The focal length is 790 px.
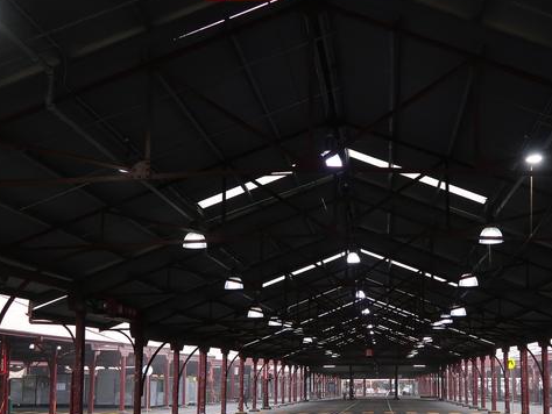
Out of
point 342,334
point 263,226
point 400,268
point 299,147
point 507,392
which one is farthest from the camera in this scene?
point 342,334

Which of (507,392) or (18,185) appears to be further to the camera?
(507,392)

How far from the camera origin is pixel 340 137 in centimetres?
2282

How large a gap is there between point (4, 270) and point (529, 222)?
53.1 feet

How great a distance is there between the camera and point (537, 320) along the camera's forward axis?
3991cm

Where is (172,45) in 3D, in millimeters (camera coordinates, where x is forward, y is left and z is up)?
(15688, 2058, 3220)

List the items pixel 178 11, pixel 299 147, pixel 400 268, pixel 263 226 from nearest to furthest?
pixel 178 11
pixel 299 147
pixel 263 226
pixel 400 268

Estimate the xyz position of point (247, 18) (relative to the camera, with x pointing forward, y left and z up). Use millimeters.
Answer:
(15772, 572, 3785)

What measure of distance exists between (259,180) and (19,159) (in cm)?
824

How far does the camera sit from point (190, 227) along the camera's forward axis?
937 inches

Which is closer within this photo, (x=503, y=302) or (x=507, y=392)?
(x=503, y=302)

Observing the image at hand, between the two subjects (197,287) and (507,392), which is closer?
(197,287)

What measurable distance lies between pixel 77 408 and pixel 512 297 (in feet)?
67.6

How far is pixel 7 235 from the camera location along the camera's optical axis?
71.9 ft

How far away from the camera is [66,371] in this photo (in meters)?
73.2

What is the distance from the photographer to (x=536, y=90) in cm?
1658

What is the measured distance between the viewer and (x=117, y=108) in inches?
669

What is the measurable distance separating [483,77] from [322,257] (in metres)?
18.4

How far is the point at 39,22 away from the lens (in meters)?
13.4

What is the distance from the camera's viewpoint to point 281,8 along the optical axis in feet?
51.5

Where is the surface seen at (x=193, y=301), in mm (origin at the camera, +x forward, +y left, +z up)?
(35064, 3666, -4238)

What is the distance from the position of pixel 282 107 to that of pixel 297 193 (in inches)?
299

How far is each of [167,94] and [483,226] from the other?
9170 millimetres
